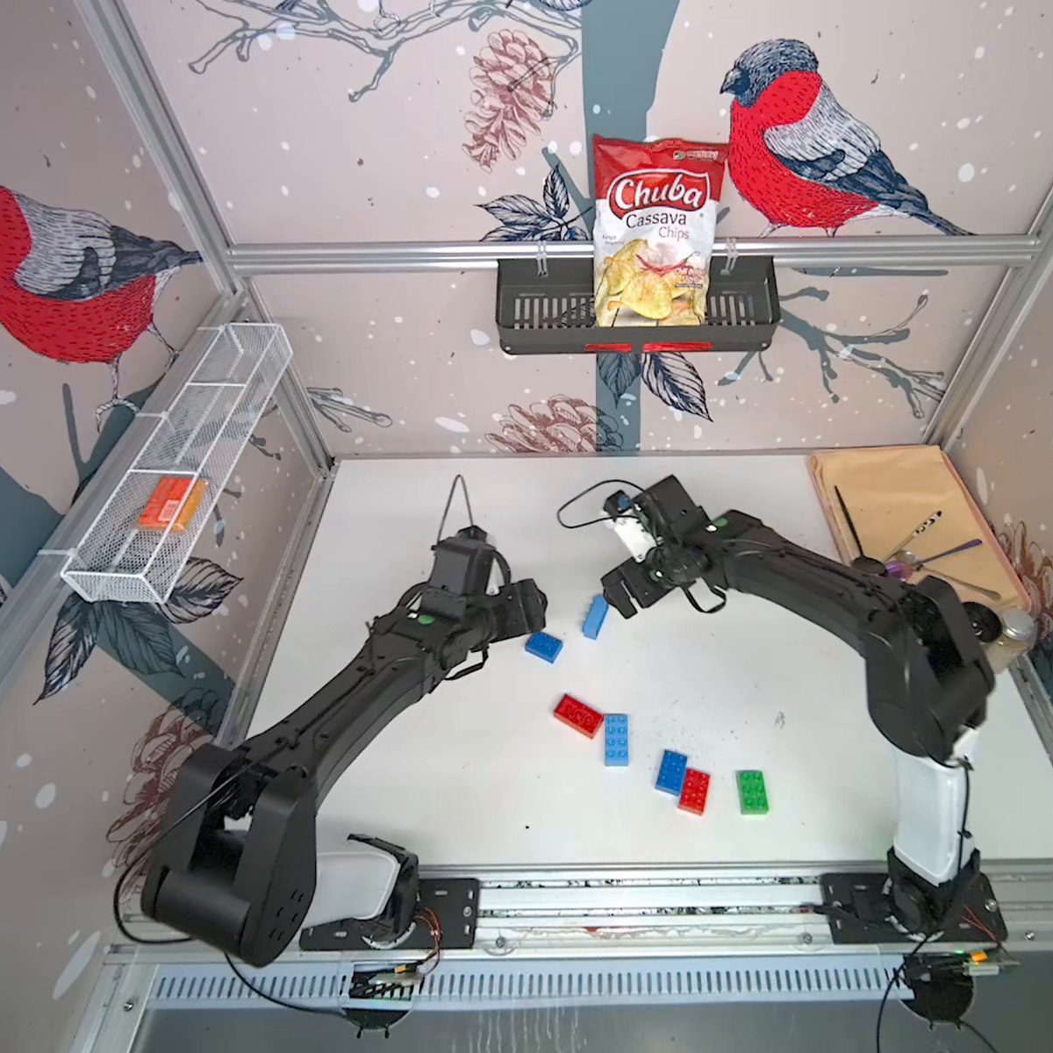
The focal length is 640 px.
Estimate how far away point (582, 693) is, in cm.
92.2
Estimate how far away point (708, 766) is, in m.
0.852
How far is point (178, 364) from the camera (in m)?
0.853
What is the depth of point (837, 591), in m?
0.571
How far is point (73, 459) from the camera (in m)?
0.707
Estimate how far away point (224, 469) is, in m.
0.791
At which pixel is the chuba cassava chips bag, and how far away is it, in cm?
(657, 199), 86.2 cm
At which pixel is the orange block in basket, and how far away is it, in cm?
(170, 505), 72.7 cm
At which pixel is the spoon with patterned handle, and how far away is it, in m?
(927, 524), 1.106 m
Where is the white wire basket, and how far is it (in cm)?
(117, 550), 70.2 cm
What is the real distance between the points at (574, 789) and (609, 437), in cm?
66.3
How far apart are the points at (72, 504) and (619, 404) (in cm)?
83.0
